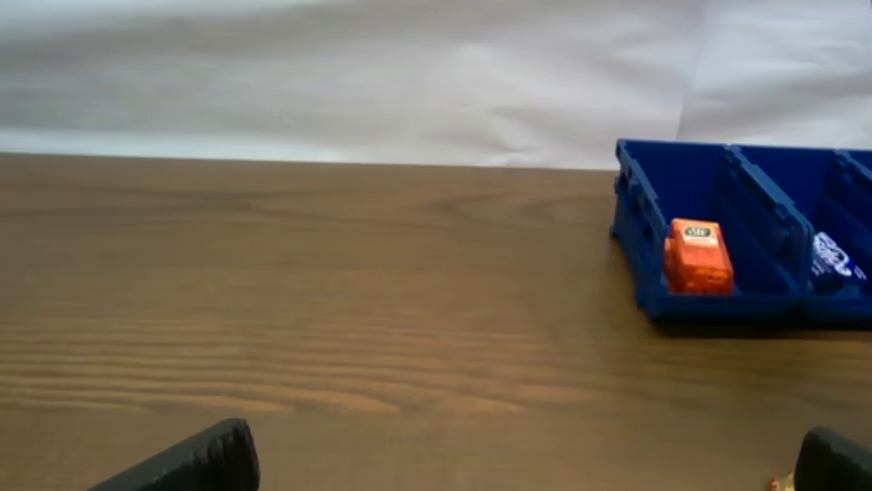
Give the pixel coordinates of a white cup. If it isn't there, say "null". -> null
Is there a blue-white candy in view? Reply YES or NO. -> YES
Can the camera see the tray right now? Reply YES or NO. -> YES
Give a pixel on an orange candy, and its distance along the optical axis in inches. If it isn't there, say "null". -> (696, 258), 15.4 inches
